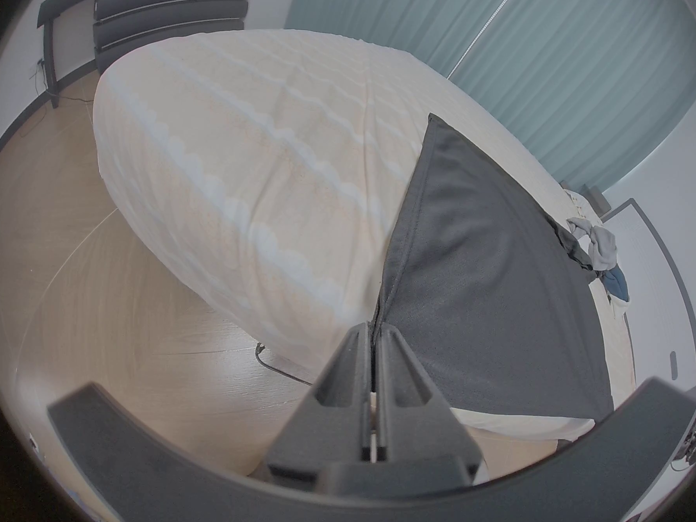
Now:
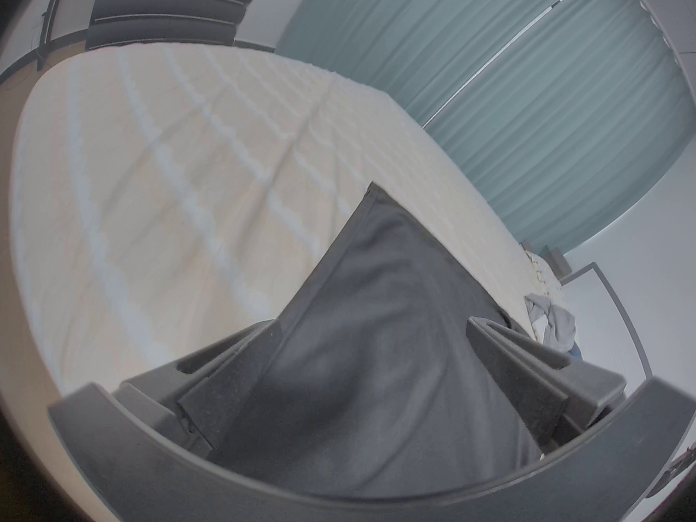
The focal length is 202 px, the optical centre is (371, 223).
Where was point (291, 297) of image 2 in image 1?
[412, 168]
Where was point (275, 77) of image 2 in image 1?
[327, 48]
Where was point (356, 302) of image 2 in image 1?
[449, 177]
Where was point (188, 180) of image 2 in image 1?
[322, 105]
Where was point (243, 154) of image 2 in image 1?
[345, 93]
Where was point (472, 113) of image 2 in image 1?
[492, 58]
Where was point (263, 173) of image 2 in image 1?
[364, 104]
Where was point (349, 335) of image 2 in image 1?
[452, 193]
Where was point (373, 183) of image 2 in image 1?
[431, 114]
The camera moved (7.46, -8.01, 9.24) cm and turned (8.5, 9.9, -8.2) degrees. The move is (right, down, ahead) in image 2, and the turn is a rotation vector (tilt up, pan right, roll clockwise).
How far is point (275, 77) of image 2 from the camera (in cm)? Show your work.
In image 1: (327, 48)
Lens distortion: too large to triangulate
Estimated depth ≈ 32.8 cm
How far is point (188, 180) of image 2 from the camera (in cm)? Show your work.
In image 1: (322, 105)
Lens distortion: too large to triangulate
Estimated depth ≈ 13.1 cm
